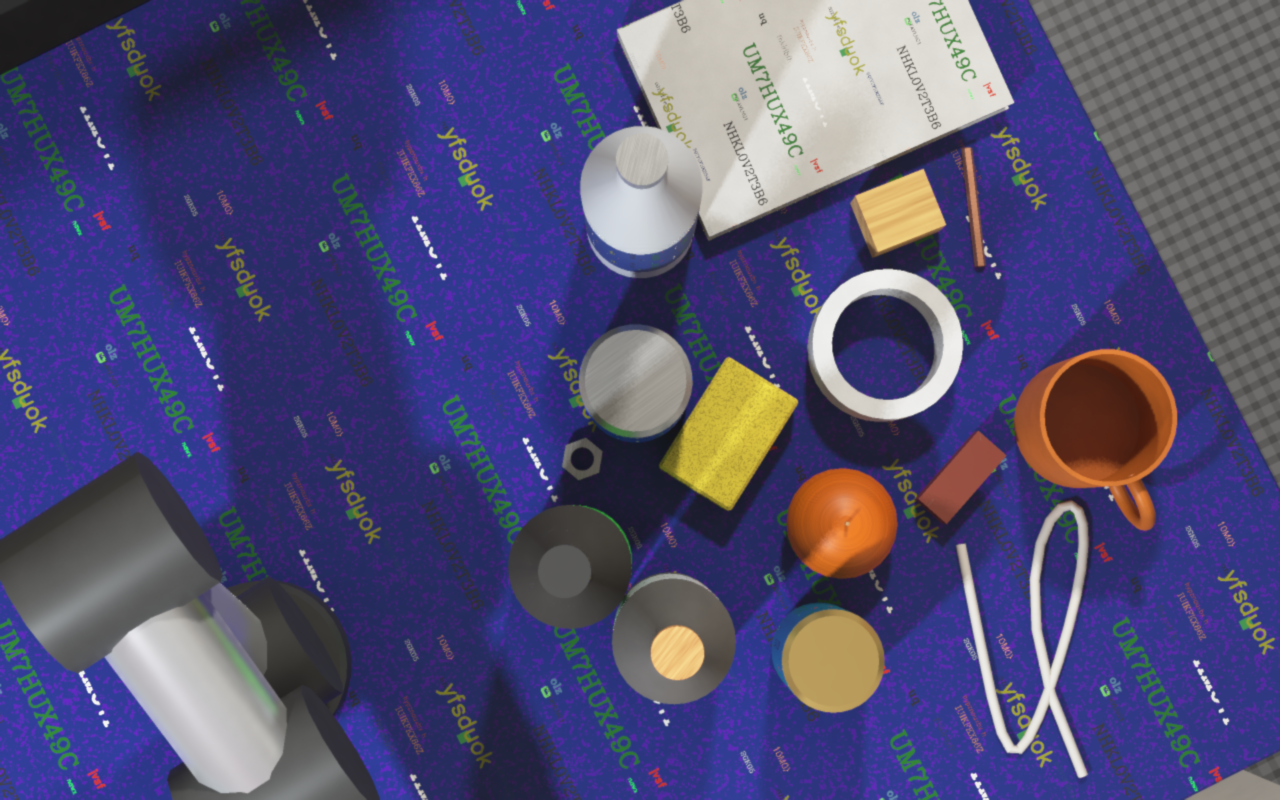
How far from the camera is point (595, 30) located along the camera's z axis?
5.398 feet

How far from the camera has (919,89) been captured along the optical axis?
1.62 metres

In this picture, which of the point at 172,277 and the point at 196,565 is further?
the point at 172,277

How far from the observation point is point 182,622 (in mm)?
1348

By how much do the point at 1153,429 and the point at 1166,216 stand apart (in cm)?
81.5

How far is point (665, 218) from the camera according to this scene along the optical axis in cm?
142.7

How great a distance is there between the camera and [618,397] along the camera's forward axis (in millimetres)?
1523

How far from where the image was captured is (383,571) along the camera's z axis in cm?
162.7

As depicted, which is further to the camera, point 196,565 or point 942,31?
point 942,31

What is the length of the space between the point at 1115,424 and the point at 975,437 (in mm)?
102

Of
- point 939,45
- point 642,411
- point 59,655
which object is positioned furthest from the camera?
point 939,45

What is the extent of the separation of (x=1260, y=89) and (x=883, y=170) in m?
0.86

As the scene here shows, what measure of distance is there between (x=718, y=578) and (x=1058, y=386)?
27.1 centimetres

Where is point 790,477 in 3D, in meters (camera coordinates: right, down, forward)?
(0.105, 0.054, 1.631)

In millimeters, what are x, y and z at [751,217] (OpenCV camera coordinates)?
(77, -126, 1615)

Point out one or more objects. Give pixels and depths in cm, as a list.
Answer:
- bottle [672,639]: 132.5 cm

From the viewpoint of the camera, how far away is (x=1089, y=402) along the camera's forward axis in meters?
1.63

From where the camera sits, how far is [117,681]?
1.62 m
